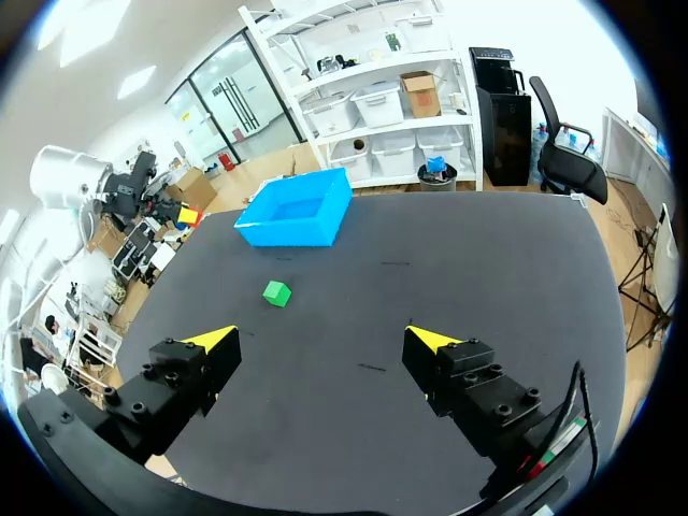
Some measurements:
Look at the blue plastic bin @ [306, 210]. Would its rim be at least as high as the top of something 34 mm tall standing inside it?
Yes.

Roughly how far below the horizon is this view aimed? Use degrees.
45

